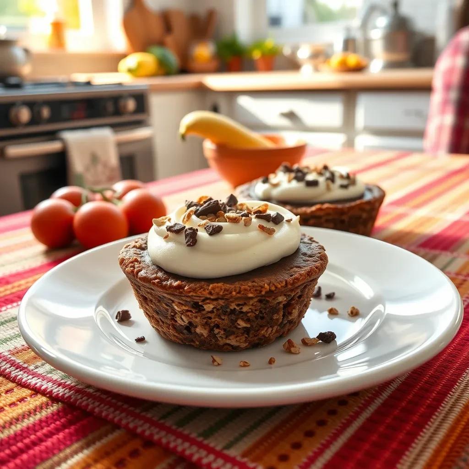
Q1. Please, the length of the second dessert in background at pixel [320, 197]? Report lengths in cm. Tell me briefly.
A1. My estimate is 9.7 cm.

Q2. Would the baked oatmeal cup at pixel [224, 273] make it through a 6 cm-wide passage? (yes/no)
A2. no

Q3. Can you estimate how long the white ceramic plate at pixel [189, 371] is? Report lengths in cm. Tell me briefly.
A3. Somewhere around 22.1 cm.

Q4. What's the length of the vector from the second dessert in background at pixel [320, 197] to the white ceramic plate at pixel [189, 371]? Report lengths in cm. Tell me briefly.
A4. Estimated: 20.7 cm.

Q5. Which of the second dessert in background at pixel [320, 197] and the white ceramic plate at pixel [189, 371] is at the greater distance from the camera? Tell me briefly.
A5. I think the second dessert in background.

